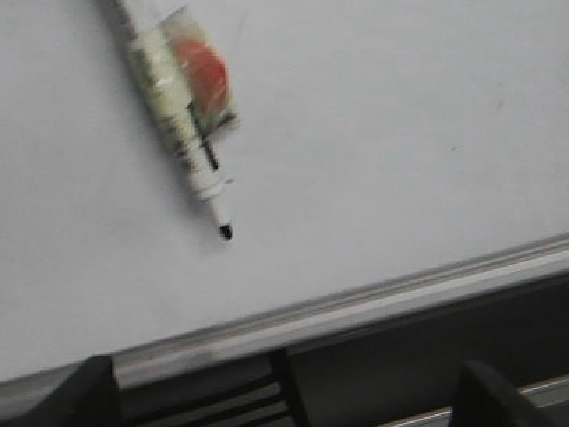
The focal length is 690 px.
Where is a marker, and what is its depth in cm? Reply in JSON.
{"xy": [154, 64], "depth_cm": 23.5}
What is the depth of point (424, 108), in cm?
28.0
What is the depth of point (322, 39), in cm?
26.2
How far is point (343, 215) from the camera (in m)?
0.295
